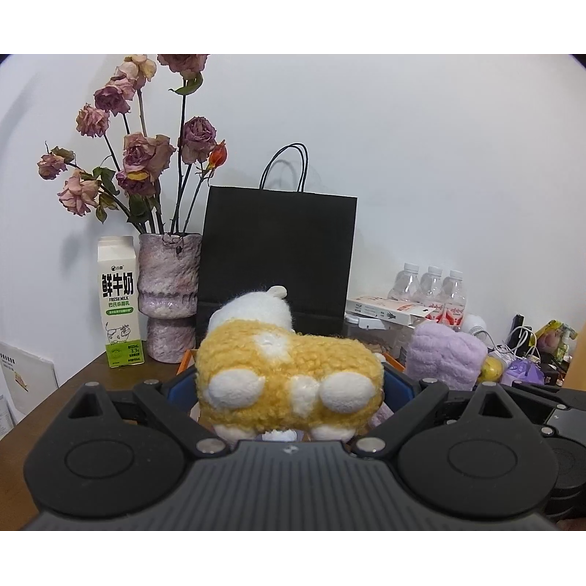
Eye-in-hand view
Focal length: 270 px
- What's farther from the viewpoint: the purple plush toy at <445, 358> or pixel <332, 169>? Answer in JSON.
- {"estimate": "pixel <332, 169>"}
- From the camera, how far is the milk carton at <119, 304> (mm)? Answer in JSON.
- {"estimate_mm": 406}
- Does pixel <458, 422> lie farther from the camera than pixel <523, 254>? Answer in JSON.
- {"estimate": false}
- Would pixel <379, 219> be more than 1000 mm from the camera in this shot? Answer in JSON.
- {"estimate": false}
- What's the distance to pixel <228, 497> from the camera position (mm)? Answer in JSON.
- {"estimate_mm": 42}
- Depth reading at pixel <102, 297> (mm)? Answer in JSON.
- {"estimate_mm": 384}
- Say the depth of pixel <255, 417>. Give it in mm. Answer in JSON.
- {"estimate_mm": 98}
